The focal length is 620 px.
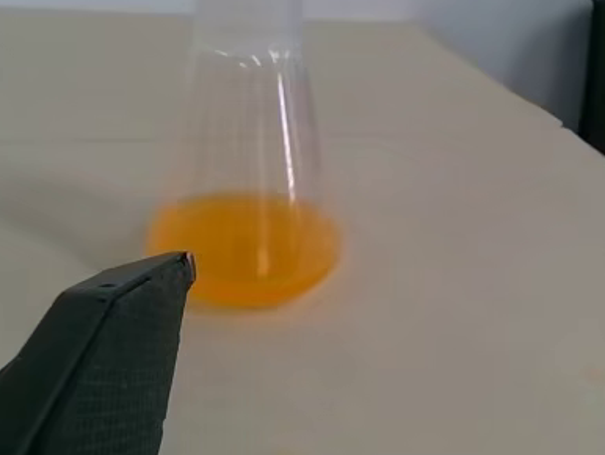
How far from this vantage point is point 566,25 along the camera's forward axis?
0.866 metres

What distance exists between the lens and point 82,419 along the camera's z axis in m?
0.066

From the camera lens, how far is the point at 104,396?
0.070m

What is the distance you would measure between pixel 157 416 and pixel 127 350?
15 mm

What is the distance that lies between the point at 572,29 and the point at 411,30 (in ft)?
0.819

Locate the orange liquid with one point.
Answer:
[246,248]

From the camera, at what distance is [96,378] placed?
0.069 meters

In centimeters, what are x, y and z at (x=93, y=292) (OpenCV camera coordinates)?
(-2.5, 0.8, 7.7)

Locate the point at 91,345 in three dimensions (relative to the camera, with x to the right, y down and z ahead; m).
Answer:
(-0.022, 0.013, 0.069)

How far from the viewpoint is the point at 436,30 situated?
0.842m

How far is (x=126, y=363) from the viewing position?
77mm

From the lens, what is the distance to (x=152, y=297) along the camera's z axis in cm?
8.8

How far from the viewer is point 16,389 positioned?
0.209 ft
